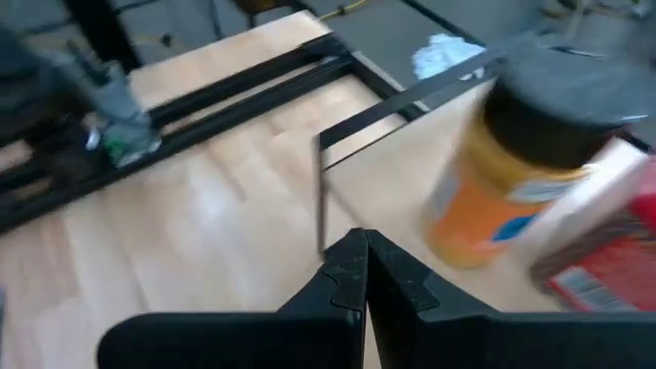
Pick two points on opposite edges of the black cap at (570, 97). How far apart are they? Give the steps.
Actual size: about 4.2 cm
Opposite edges: (556, 167), (580, 55)
Size in pixels = sqrt((580 - 556)^2 + (167 - 55)^2) = 115 px
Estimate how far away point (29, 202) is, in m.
0.348
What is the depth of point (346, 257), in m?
0.081
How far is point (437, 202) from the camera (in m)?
0.171
